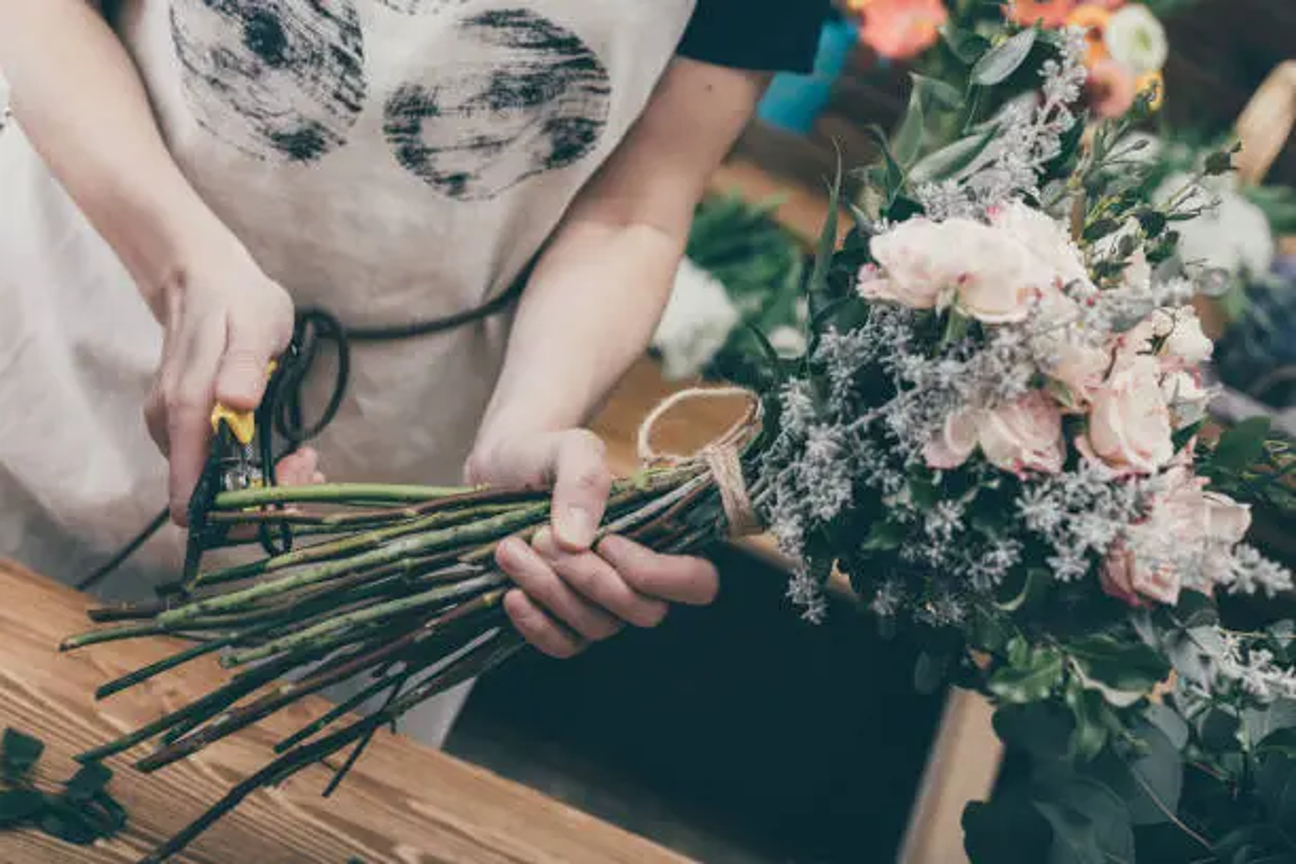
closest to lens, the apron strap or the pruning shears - The pruning shears.
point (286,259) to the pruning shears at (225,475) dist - 21 centimeters.
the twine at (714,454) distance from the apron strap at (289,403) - 34 centimeters.
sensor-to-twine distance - 109 centimeters.
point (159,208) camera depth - 111 centimeters.
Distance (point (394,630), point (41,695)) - 24 centimeters.
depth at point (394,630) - 109 centimeters.
